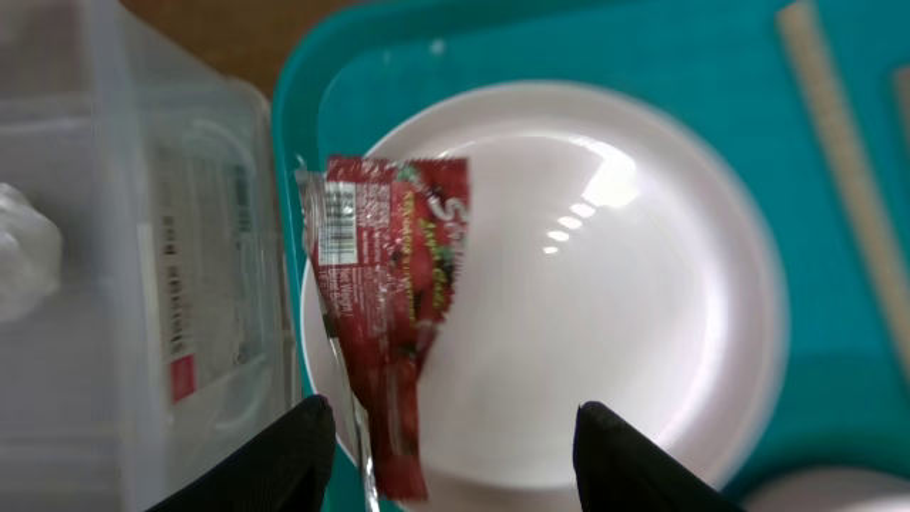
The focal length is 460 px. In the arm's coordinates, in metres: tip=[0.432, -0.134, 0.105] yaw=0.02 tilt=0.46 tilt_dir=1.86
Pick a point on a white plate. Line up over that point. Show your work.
White plate: pixel (620, 306)
Where the gripper would land: (486, 331)
Offset right in the image ~ 0.056 m
Offset up in the image ~ 0.012 m
Image right, in the arm's axes = (cos(yaw), sin(yaw)) = (cos(0.02), sin(0.02)) = (1.000, 0.020)
Image up, in the arm's axes = (-sin(yaw), cos(yaw)) = (-0.020, 1.000)
Move = offset right * image right + offset up * image up = 0.056 * (1.000, 0.020) + 0.012 * (-0.020, 1.000) = (0.056, 0.013) m
Goal = tip + move = (0.432, -0.134) + (0.056, 0.013) = (0.488, -0.121) m
Distance to move = sqrt(0.056**2 + 0.013**2) = 0.057 m
Already lined up (within 0.02 m)? 0.057 >= 0.02, so no
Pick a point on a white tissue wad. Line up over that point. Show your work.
White tissue wad: pixel (30, 233)
Where the gripper would land: (486, 331)
Offset right in the image ~ -0.220 m
Offset up in the image ~ 0.041 m
Image right, in the arm's axes = (cos(yaw), sin(yaw)) = (cos(0.02), sin(0.02)) = (1.000, 0.020)
Image up, in the arm's axes = (-sin(yaw), cos(yaw)) = (-0.020, 1.000)
Move = offset right * image right + offset up * image up = -0.220 * (1.000, 0.020) + 0.041 * (-0.020, 1.000) = (-0.221, 0.037) m
Goal = tip + move = (0.432, -0.134) + (-0.221, 0.037) = (0.211, -0.097) m
Distance to move = sqrt((-0.221)**2 + 0.037**2) = 0.224 m
Already lined up (within 0.02 m)? 0.224 >= 0.02, so no
